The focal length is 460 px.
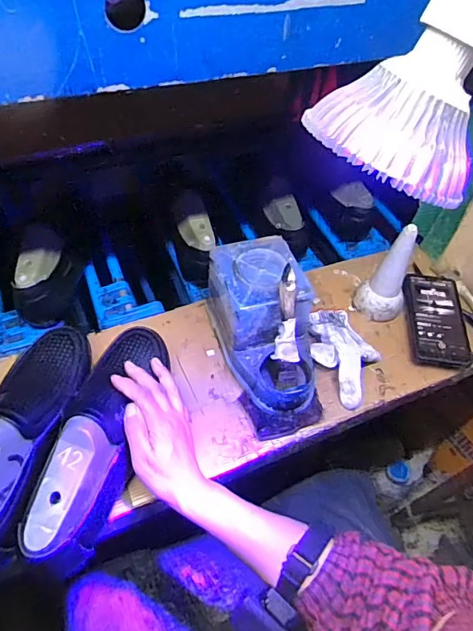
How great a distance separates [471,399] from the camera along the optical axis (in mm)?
1014

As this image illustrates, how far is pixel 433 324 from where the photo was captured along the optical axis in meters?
0.639

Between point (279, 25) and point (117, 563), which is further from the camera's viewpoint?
point (117, 563)

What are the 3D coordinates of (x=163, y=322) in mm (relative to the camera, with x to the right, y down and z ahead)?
(-101, 9, 629)

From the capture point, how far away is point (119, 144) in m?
0.872

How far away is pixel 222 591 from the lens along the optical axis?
64.0 cm

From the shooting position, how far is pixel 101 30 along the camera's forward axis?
317 millimetres

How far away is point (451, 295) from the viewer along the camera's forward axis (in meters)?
0.673

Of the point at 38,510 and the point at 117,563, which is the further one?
the point at 117,563

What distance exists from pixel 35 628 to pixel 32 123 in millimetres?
1052

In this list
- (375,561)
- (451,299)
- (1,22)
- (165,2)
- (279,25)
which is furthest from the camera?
(451,299)

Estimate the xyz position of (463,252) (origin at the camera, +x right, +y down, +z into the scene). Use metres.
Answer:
(0.349, -0.096, 0.701)

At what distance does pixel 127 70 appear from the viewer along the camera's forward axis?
1.126 ft

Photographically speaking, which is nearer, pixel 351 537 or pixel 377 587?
pixel 377 587

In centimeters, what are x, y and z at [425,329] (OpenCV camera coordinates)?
(26.3, 1.9, 63.6)

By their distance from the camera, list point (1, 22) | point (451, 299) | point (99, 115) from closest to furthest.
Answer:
point (1, 22) < point (451, 299) < point (99, 115)

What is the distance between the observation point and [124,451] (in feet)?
1.538

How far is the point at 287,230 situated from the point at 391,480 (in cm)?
66.7

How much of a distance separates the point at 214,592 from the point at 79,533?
1.019 feet

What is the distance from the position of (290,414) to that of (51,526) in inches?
10.84

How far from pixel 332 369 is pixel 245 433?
0.464 ft

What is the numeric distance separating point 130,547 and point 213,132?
70.0 cm

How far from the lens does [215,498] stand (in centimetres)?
44.8
